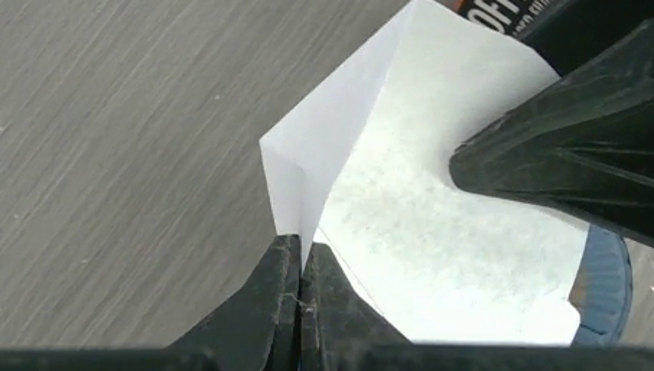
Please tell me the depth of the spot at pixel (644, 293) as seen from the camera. 0.447 m.
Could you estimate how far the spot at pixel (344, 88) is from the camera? 0.159 m.
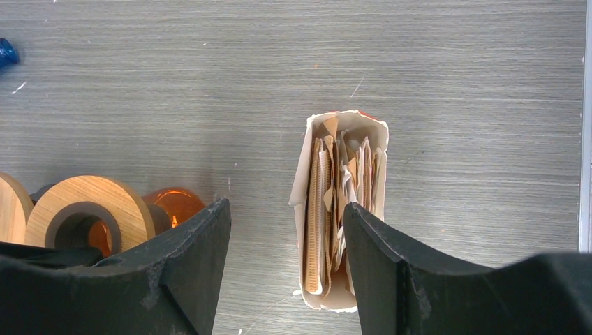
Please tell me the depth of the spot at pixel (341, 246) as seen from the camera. 0.223 m.
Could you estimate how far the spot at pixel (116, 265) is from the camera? 0.071 m.
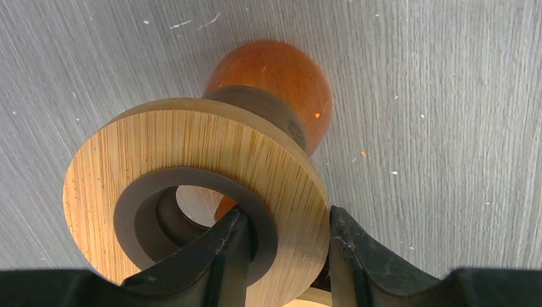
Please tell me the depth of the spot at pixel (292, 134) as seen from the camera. 0.164 m.
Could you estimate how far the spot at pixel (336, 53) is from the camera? 0.246 m.
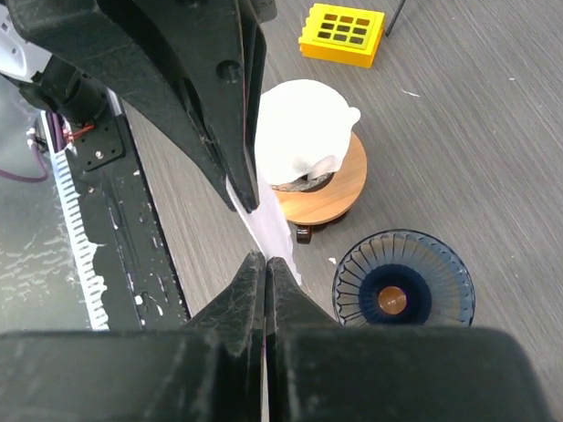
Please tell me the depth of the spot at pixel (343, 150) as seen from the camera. 0.327 m.
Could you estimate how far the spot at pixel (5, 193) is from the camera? 0.588 m.
